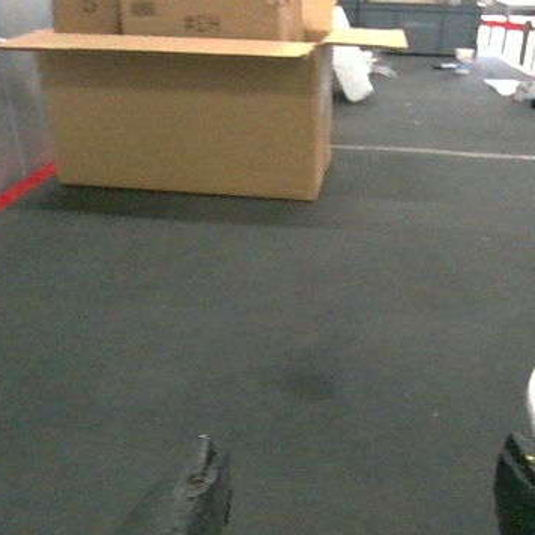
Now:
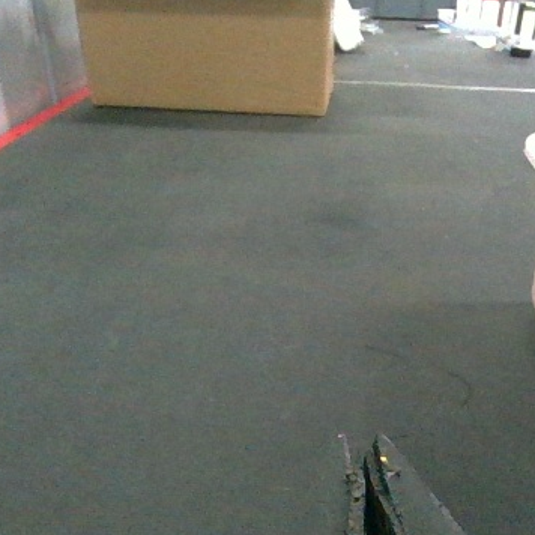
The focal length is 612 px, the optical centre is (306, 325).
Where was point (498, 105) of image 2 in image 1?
[513, 183]
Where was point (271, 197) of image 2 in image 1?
[231, 337]
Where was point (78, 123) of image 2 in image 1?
[35, 213]
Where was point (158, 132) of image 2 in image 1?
[123, 227]
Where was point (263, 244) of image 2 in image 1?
[206, 424]
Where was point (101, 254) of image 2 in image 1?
[3, 441]
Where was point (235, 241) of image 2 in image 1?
[172, 417]
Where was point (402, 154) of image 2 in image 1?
[396, 262]
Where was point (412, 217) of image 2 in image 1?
[397, 374]
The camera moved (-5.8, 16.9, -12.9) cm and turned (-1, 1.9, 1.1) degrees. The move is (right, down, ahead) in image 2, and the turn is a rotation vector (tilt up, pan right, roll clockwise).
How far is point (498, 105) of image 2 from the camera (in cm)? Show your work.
Match in image 1: (513, 183)
Lens distortion: small
Corrected for the turn = (513, 183) rotated by (1, -1.9, -1.1) degrees = (489, 170)
Disparity in y = 170 − 105 = 65 px
Pixels from centre = 170 − 325 = -155 px
Depth = (focal length × move down − pixels from centre × move ahead) / disparity = (612 × 16.9 − (-155) × (-12.9)) / 65 = (10342.8 − 1999.5) / 65 = 8343.3 / 65 = 128.4 cm
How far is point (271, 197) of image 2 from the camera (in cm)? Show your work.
Match in image 1: (231, 337)
Lens distortion: small
Corrected for the turn = (231, 337) rotated by (1, -1.9, -1.1) degrees = (210, 328)
Disparity in y = 328 − 197 = 131 px
Pixels from centre = 328 − 325 = 3 px
Depth = (focal length × move down − pixels from centre × move ahead) / disparity = (612 × 16.9 − 3 × (-12.9)) / 131 = (10342.8 − (-38.7)) / 131 = 10381.5 / 131 = 79.2 cm
